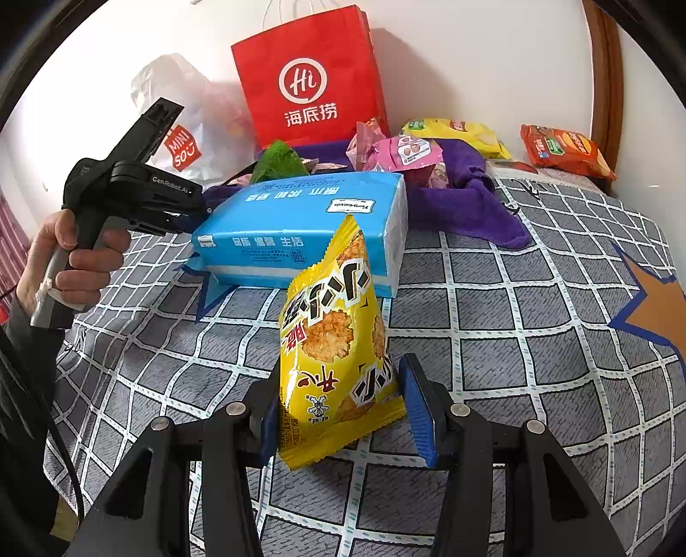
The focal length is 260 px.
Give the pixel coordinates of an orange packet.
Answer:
(562, 150)

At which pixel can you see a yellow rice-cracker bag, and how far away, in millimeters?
[335,339], 89 millimeters

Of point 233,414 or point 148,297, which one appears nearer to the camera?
point 233,414

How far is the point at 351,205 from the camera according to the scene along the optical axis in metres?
0.150

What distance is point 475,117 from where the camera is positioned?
0.383 metres

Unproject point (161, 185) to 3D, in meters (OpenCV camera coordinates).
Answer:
(-0.138, -0.079, 0.148)

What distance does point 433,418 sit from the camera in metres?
0.070

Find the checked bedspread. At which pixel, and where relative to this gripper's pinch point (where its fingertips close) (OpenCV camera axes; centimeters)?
(515, 309), offset (10.5, -2.6, 1.4)

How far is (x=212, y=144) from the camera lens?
0.387m

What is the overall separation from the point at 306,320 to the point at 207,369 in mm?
103

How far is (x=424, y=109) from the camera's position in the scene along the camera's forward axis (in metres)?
0.401

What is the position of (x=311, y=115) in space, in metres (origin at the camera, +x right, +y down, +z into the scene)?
(-0.061, -0.290, 0.360)

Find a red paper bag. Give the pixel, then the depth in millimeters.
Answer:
[309, 77], 311 millimeters

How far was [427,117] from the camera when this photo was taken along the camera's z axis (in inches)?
16.17

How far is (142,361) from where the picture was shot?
158 millimetres

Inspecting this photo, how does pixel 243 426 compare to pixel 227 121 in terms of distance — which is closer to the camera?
pixel 243 426

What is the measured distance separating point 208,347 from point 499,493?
0.631ft

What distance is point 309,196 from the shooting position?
0.168 meters

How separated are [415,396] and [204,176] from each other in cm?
54.3

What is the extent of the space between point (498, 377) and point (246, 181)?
0.326m

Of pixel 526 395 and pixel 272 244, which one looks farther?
pixel 272 244

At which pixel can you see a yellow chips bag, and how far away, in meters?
(455, 133), 0.338 meters
